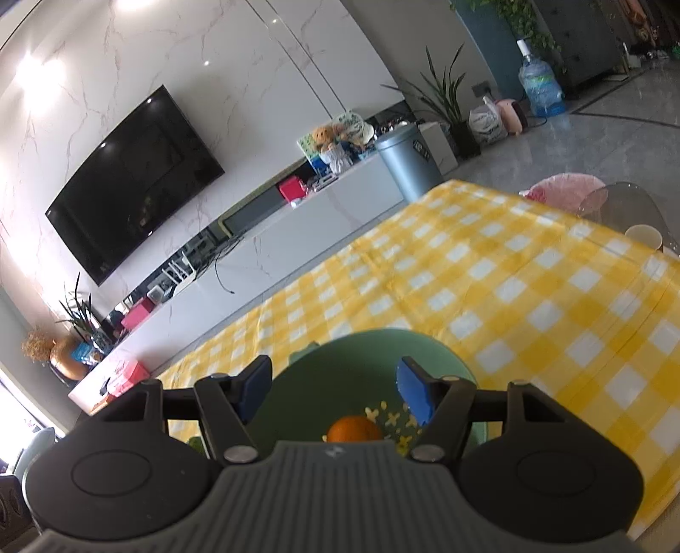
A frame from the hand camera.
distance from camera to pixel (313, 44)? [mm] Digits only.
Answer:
1509
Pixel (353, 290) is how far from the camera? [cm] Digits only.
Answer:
46.9
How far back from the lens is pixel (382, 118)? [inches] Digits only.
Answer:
70.0
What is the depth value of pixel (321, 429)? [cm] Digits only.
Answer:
26.2
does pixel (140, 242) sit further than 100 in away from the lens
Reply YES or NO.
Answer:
NO.
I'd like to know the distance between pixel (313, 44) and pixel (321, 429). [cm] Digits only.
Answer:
201.1
